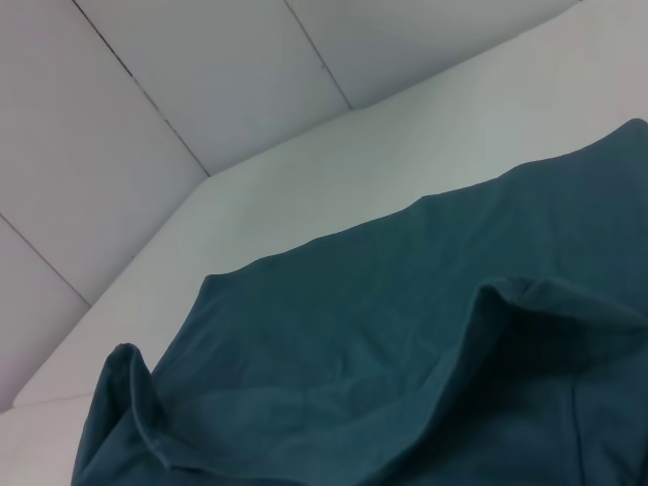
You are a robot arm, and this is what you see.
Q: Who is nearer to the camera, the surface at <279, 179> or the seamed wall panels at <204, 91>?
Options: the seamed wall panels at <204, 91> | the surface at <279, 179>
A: the surface at <279, 179>
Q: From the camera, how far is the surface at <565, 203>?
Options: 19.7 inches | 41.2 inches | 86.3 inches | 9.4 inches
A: 19.7 inches
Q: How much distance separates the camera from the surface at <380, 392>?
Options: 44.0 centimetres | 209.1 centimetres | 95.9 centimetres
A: 44.0 centimetres
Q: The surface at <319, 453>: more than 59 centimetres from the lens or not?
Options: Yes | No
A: No
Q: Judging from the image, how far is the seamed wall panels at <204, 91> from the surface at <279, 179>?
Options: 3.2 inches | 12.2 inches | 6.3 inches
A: 12.2 inches
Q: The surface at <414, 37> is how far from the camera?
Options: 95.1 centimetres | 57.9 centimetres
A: 95.1 centimetres
